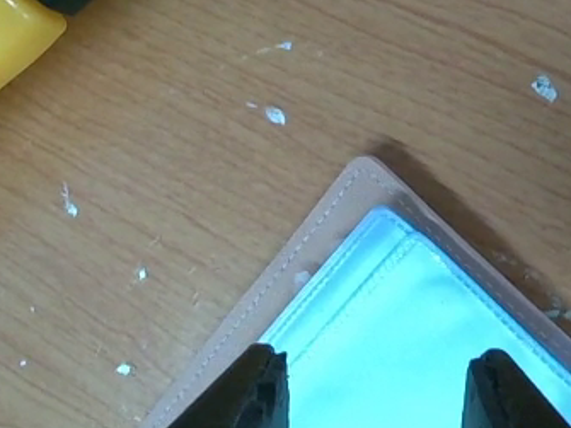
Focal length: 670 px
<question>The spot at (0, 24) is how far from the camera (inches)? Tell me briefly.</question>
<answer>That's 6.6 inches.</answer>
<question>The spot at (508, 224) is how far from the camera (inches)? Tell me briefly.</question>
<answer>That's 5.8 inches.</answer>
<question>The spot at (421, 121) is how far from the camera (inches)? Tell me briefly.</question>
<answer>That's 6.1 inches.</answer>
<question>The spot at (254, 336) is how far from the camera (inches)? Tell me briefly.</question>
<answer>That's 6.9 inches.</answer>
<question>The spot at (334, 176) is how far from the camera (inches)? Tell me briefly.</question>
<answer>That's 6.6 inches.</answer>
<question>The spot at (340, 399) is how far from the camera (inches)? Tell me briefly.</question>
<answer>That's 6.1 inches.</answer>
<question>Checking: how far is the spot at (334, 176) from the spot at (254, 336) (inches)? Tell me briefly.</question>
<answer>About 1.8 inches, straight-line.</answer>
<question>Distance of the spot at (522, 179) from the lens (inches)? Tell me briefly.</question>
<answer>5.7 inches.</answer>
